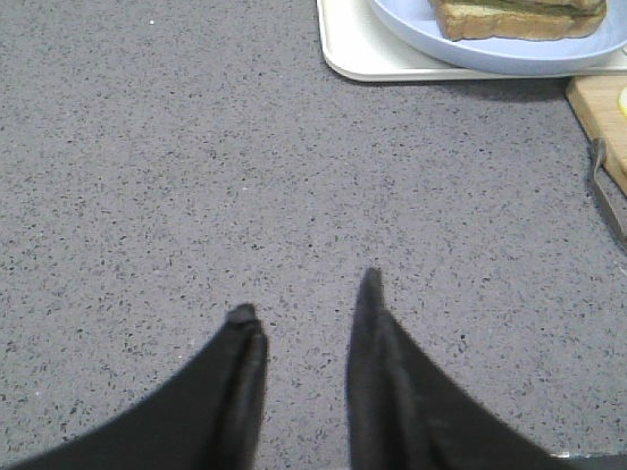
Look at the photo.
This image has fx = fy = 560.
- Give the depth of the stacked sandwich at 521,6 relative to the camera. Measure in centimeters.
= 42.6
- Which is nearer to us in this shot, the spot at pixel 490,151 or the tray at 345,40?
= spot at pixel 490,151
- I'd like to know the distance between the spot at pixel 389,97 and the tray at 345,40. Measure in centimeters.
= 7.2
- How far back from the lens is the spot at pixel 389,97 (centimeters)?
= 41.6
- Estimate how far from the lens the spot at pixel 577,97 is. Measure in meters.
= 0.403
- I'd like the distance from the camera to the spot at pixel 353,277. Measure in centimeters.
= 32.3
